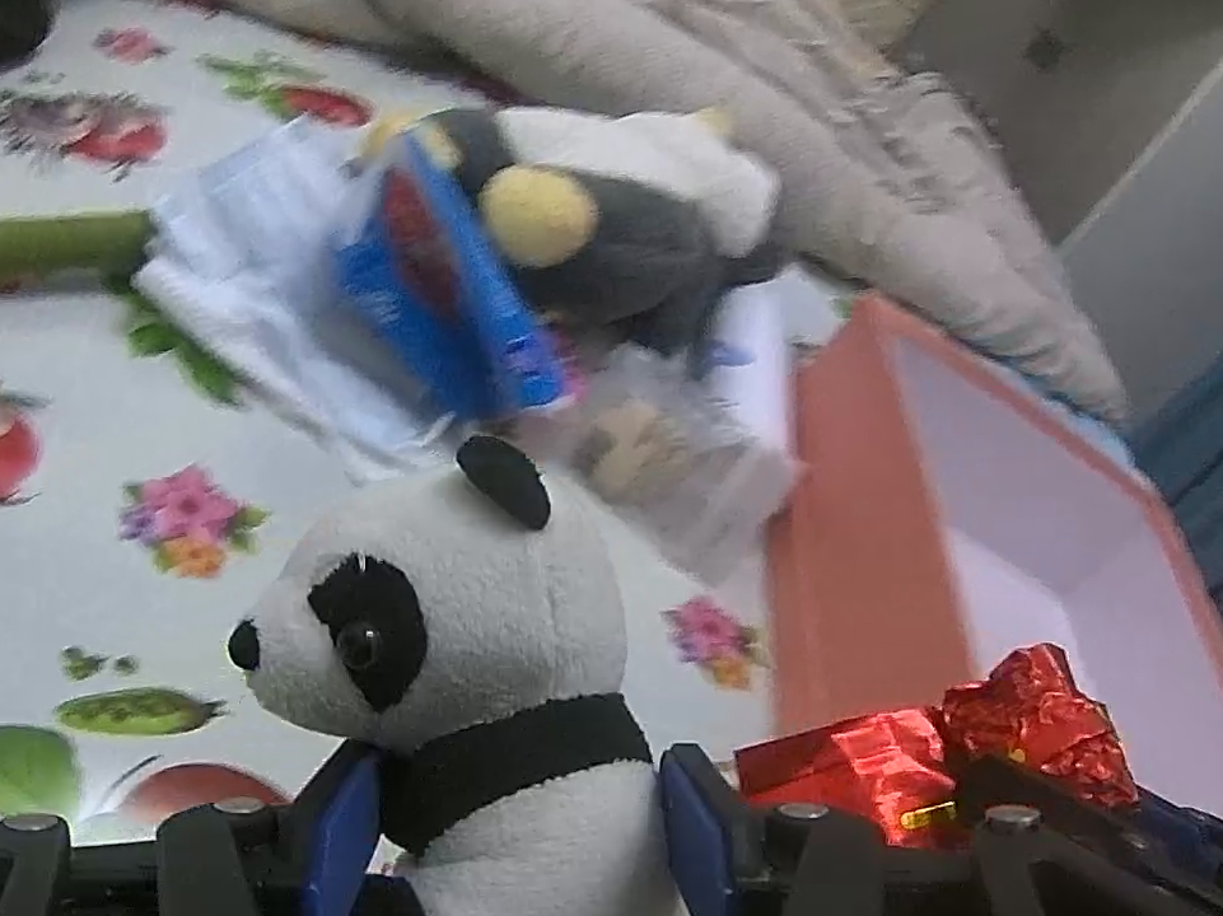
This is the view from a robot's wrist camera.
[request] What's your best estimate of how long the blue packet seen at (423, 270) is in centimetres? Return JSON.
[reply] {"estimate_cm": 12.3}
